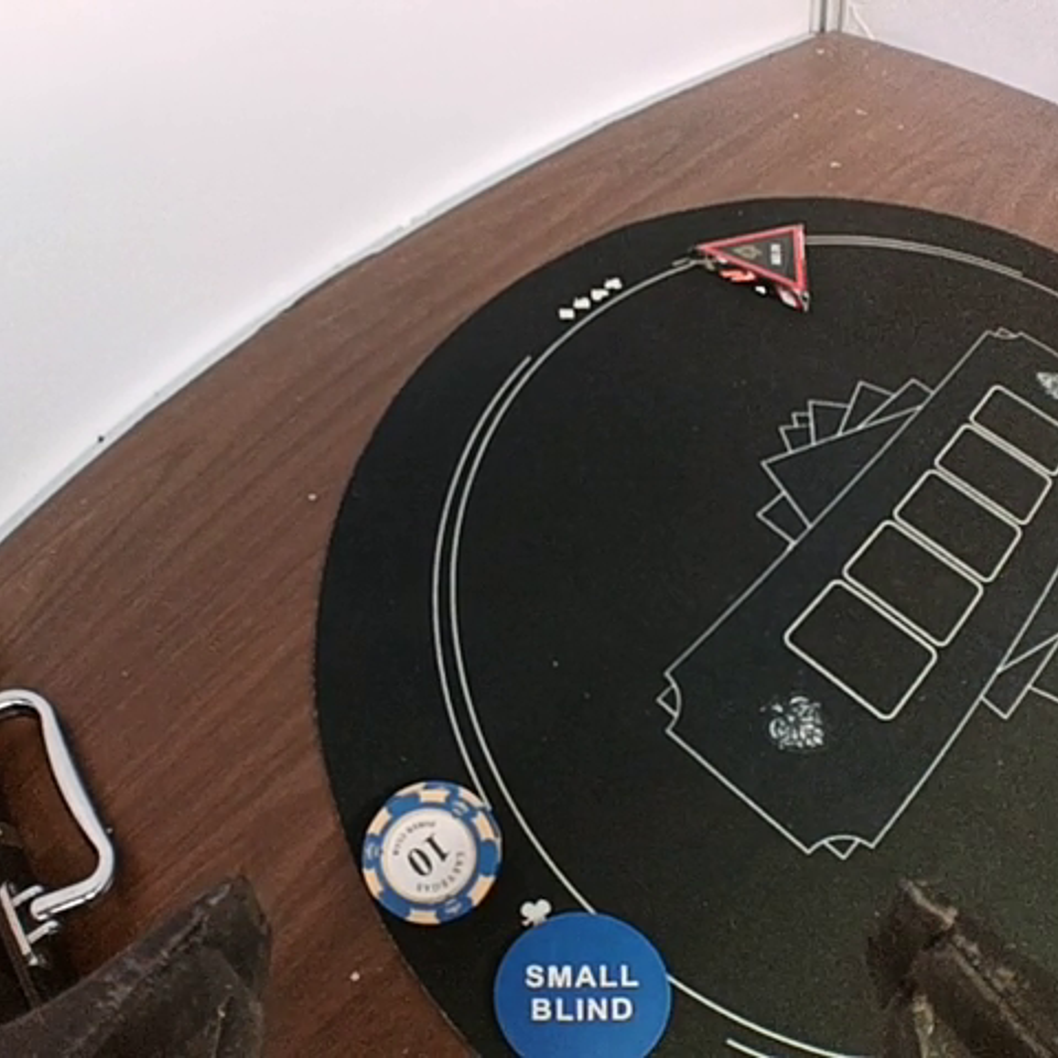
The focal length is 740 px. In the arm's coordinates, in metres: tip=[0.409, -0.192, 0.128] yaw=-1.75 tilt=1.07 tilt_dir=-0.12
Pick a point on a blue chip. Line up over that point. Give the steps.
Blue chip: at (433, 849)
Where the gripper would land: (613, 982)
Offset right in the image ~ -0.050 m
Offset up in the image ~ 0.037 m
Image right, in the arm's axes = (cos(yaw), sin(yaw)) = (cos(-1.75), sin(-1.75)) = (-0.178, -0.984)
Image up, in the arm's axes = (-sin(yaw), cos(yaw)) = (0.984, -0.178)
Move = offset right * image right + offset up * image up = -0.050 * (-0.178, -0.984) + 0.037 * (0.984, -0.178) = (0.045, 0.043) m
New position = tip + move = (0.409, -0.192) + (0.045, 0.043) = (0.454, -0.149) m
Distance to move = sqrt(0.045**2 + 0.043**2) = 0.062 m
Already lined up (within 0.02 m)? 0.062 >= 0.02, so no
